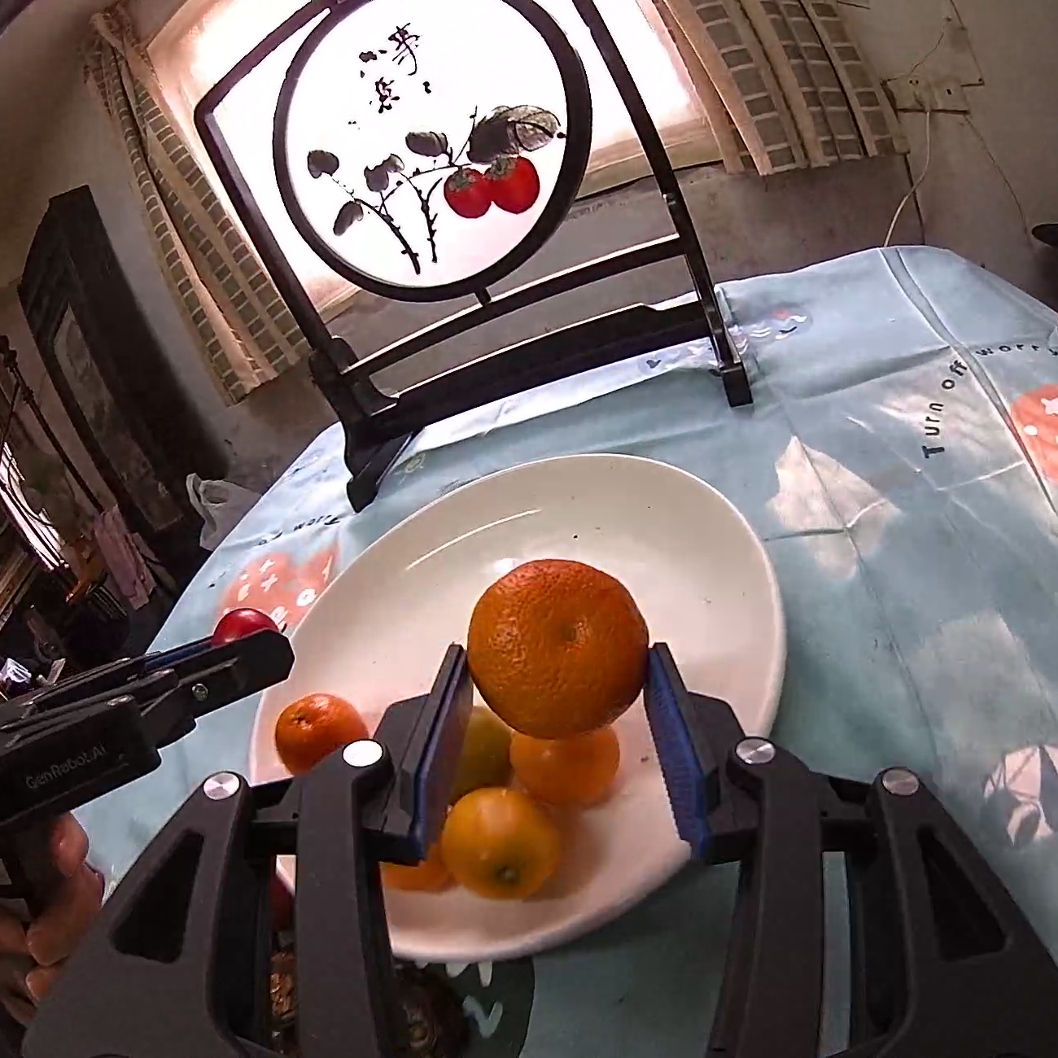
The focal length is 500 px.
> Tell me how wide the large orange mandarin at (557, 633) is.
4.2 centimeters or so.
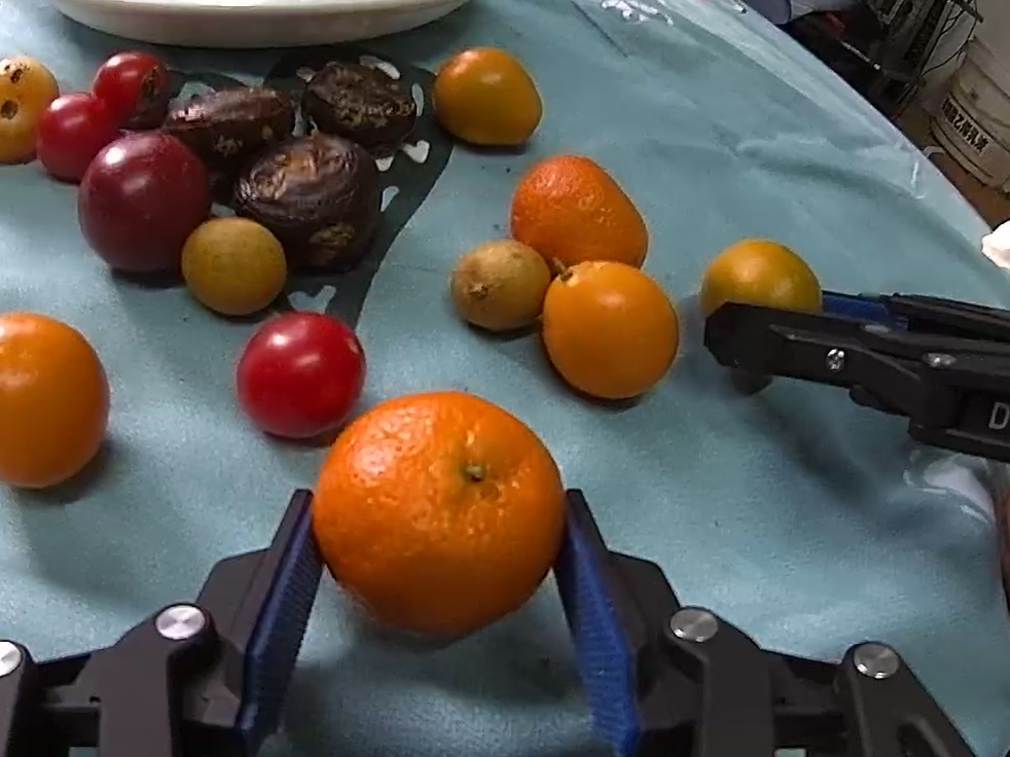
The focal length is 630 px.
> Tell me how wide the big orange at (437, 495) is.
4.3 centimeters or so.
